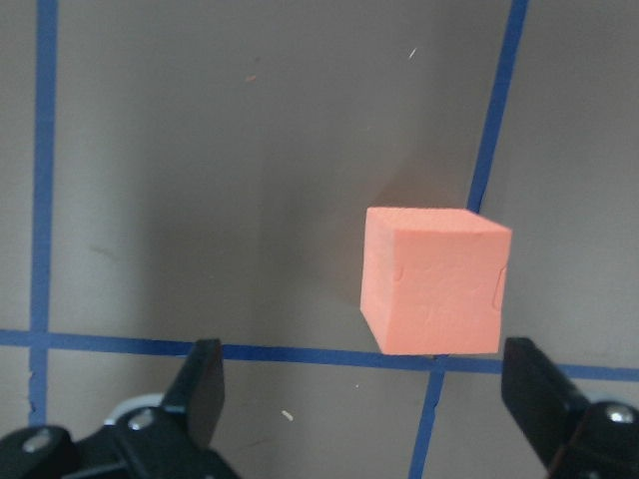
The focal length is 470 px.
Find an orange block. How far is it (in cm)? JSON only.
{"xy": [433, 279], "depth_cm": 22.8}
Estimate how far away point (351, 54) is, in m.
0.26
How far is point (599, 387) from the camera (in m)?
0.33
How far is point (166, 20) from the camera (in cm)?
24.0
